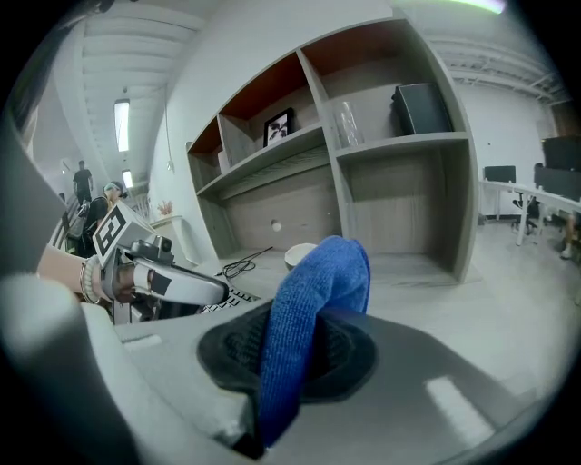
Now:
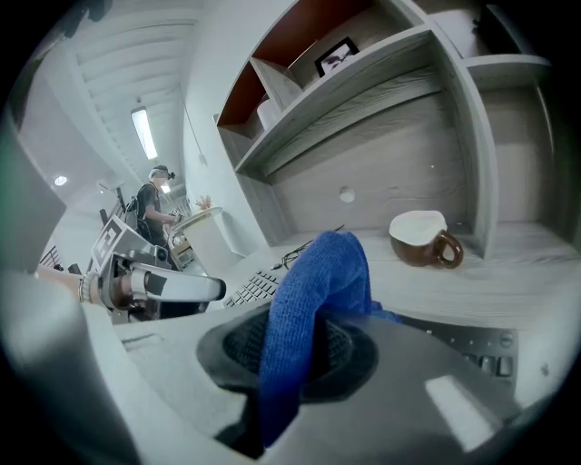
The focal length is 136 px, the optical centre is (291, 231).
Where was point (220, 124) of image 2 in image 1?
[190, 152]
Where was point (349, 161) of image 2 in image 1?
[277, 202]
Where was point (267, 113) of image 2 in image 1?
[224, 160]
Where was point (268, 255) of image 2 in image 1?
[217, 265]
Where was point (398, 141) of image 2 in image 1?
[307, 194]
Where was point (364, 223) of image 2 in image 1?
[285, 247]
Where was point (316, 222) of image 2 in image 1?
[256, 242]
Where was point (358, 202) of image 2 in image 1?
[282, 231]
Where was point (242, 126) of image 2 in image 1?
[209, 155]
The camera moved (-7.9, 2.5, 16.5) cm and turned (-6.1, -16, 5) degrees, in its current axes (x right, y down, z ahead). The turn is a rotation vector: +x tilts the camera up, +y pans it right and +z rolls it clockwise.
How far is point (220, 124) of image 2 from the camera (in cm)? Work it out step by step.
Match in image 1: (190, 152)
Lens distortion: too large to triangulate
Estimated depth ≈ 42.7 cm
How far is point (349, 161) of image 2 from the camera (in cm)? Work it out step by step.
Match in image 1: (277, 202)
Lens distortion: too large to triangulate
Estimated depth ≈ 32.8 cm
